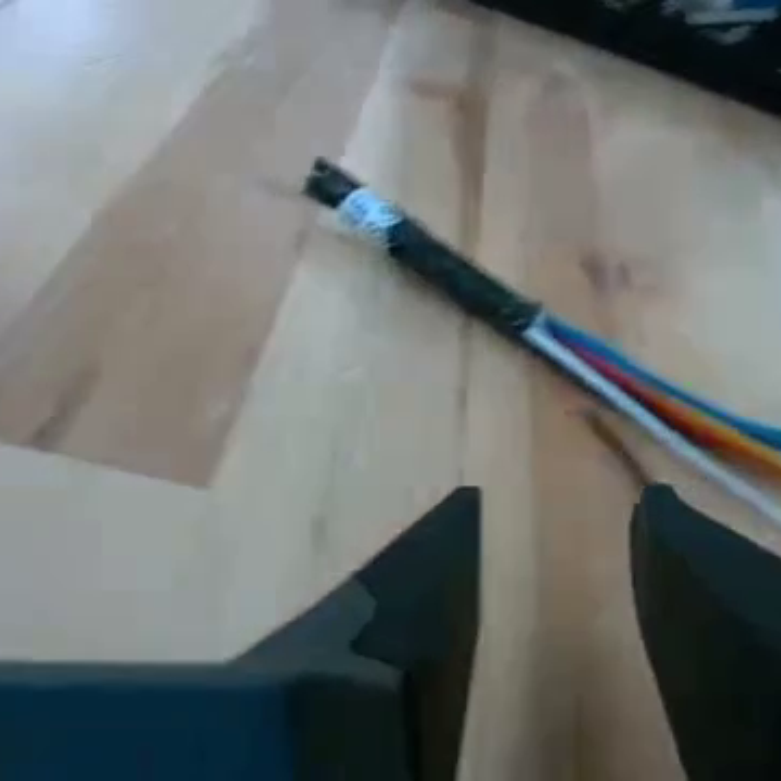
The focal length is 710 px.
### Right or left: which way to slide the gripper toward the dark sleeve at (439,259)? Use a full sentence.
To reach the dark sleeve at (439,259), the hand has to go left.

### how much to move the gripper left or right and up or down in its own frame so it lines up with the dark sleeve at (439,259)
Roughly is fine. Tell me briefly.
You'd move 0.02 meters to the left and 0.03 meters up.

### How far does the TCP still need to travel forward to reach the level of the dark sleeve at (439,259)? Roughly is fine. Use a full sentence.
The approach-axis offset between the TCP and the dark sleeve at (439,259) is 0.09 meters.

